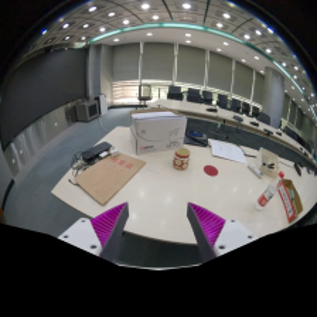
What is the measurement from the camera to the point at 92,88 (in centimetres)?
339.0

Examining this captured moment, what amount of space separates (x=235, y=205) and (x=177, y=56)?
17.809ft

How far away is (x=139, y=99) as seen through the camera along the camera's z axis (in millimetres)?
4158

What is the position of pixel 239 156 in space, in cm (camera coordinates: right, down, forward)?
(61.0, -1.1, 79.3)

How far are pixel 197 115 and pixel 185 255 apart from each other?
190.3cm

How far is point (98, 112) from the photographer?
3.54 meters

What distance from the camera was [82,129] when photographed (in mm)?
2886

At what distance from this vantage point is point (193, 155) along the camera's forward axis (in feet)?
2.55

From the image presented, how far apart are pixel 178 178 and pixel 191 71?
5.19m

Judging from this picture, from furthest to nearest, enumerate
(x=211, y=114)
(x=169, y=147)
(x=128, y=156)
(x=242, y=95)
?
(x=242, y=95), (x=211, y=114), (x=169, y=147), (x=128, y=156)

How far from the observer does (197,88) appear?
4.49 meters

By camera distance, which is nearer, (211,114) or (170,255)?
(170,255)

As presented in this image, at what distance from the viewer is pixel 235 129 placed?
226.4 cm

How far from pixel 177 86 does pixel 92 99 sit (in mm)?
3196

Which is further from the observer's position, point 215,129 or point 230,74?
point 230,74

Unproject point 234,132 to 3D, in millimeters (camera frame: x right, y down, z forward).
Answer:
(1586, -540, 2232)

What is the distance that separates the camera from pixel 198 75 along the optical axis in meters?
4.14
